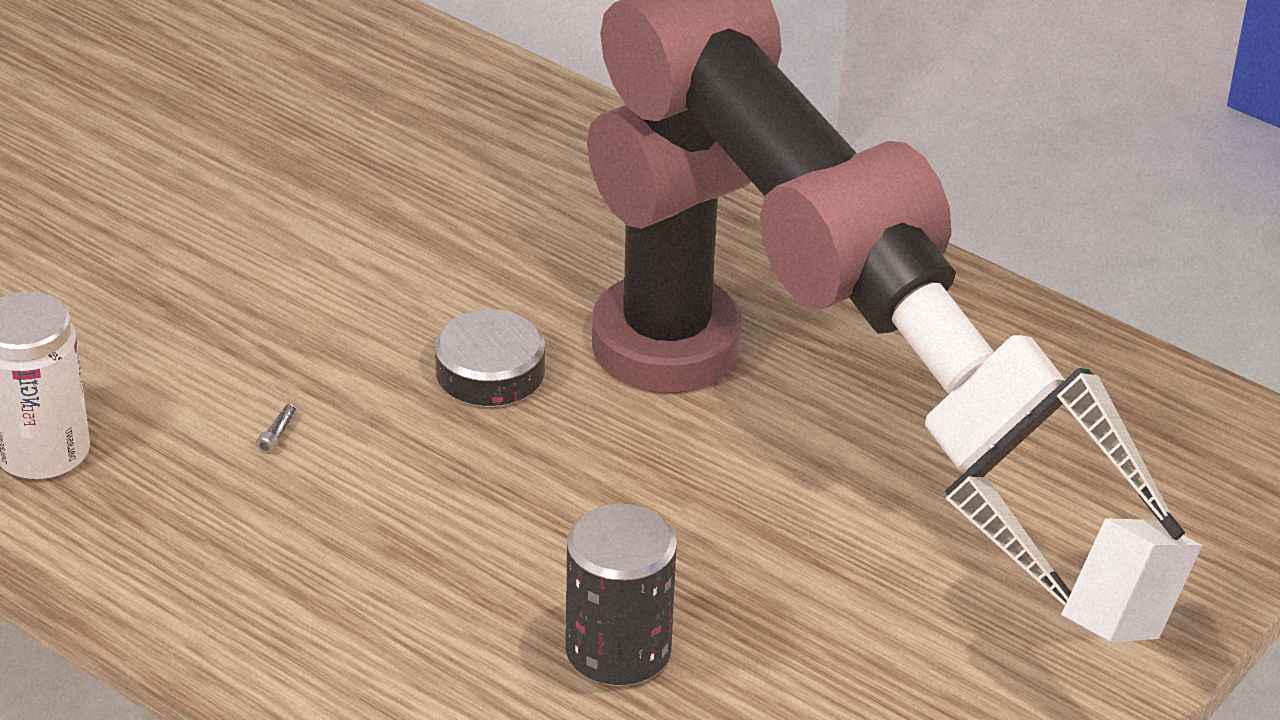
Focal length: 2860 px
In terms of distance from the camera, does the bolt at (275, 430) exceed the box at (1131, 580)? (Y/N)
Y
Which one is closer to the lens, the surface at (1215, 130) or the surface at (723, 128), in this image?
surface at (723, 128)
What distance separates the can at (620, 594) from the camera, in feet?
6.3
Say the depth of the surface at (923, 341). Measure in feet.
6.2
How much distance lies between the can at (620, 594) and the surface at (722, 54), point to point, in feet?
1.3
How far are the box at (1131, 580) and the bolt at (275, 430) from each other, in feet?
2.3
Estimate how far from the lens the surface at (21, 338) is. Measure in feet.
6.7
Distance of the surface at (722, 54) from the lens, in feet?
6.6
